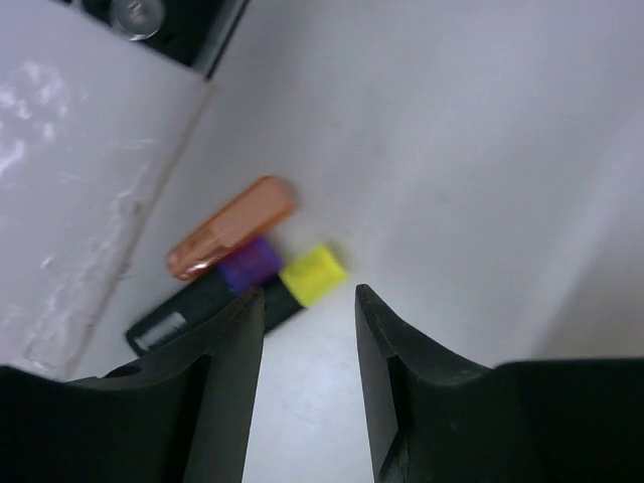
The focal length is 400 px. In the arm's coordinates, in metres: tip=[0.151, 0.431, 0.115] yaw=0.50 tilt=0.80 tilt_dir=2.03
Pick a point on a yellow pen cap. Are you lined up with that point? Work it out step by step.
Yellow pen cap: at (313, 273)
Where the gripper would land if lowered vertically: (309, 266)
Gap right in the image ≈ 0.002 m
Gap up in the image ≈ -0.005 m
Image right, in the arm's axes = (cos(yaw), sin(yaw)) = (cos(0.50), sin(0.50)) = (0.878, 0.479)
Image up, in the arm's axes = (-sin(yaw), cos(yaw)) = (-0.479, 0.878)
Move = gap right × image right + gap up × image up = 0.002 × (0.878, 0.479) + (-0.005) × (-0.479, 0.878) = (0.004, -0.003) m
New position = tip + move = (0.151, 0.431) + (0.004, -0.003) = (0.155, 0.428) m
Distance to move = √(0.004² + (-0.003)²) = 0.005 m
Lined up (within 0.02 m)? 0.005 < 0.02, so yes
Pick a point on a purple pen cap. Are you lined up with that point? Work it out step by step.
Purple pen cap: at (250, 264)
Where the gripper would land if lowered vertically: (309, 266)
Gap right in the image ≈ -0.035 m
Gap up in the image ≈ 0.002 m
Image right, in the arm's axes = (cos(yaw), sin(yaw)) = (cos(0.50), sin(0.50)) = (0.878, 0.479)
Image up, in the arm's axes = (-sin(yaw), cos(yaw)) = (-0.479, 0.878)
Move = gap right × image right + gap up × image up = -0.035 × (0.878, 0.479) + 0.002 × (-0.479, 0.878) = (-0.032, -0.015) m
New position = tip + move = (0.151, 0.431) + (-0.032, -0.015) = (0.119, 0.416) m
Distance to move = √((-0.032)² + (-0.015)²) = 0.035 m
Lined up (within 0.02 m)? 0.035 ≥ 0.02, so no
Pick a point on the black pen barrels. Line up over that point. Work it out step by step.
Black pen barrels: at (186, 314)
Where the gripper would land if lowered vertically: (309, 266)
Gap right in the image ≈ -0.073 m
Gap up in the image ≈ -0.027 m
Image right, in the arm's axes = (cos(yaw), sin(yaw)) = (cos(0.50), sin(0.50)) = (0.878, 0.479)
Image up, in the arm's axes = (-sin(yaw), cos(yaw)) = (-0.479, 0.878)
Move = gap right × image right + gap up × image up = -0.073 × (0.878, 0.479) + (-0.027) × (-0.479, 0.878) = (-0.051, -0.059) m
New position = tip + move = (0.151, 0.431) + (-0.051, -0.059) = (0.100, 0.372) m
Distance to move = √((-0.051)² + (-0.059)²) = 0.078 m
Lined up already (within 0.02 m)? 0.078 ≥ 0.02, so no
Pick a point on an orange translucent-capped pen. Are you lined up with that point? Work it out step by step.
Orange translucent-capped pen: at (231, 226)
Where the gripper would land if lowered vertically: (309, 266)
Gap right in the image ≈ -0.045 m
Gap up in the image ≈ 0.024 m
Image right, in the arm's axes = (cos(yaw), sin(yaw)) = (cos(0.50), sin(0.50)) = (0.878, 0.479)
Image up, in the arm's axes = (-sin(yaw), cos(yaw)) = (-0.479, 0.878)
Move = gap right × image right + gap up × image up = -0.045 × (0.878, 0.479) + 0.024 × (-0.479, 0.878) = (-0.051, 0.000) m
New position = tip + move = (0.151, 0.431) + (-0.051, 0.000) = (0.100, 0.431) m
Distance to move = √((-0.051)² + 0.000²) = 0.051 m
Lined up (within 0.02 m)? 0.051 ≥ 0.02, so no
